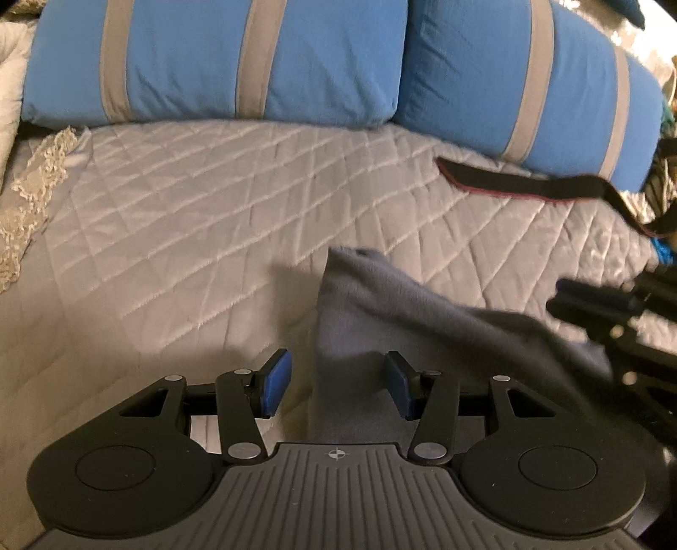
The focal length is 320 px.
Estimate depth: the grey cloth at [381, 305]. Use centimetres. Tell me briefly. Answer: About 17 cm from the camera.
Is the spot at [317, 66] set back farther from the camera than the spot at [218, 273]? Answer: Yes
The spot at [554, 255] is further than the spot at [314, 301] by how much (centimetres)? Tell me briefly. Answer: I'd say 9 cm.
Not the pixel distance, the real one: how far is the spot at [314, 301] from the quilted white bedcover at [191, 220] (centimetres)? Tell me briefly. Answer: Just about 14 cm.
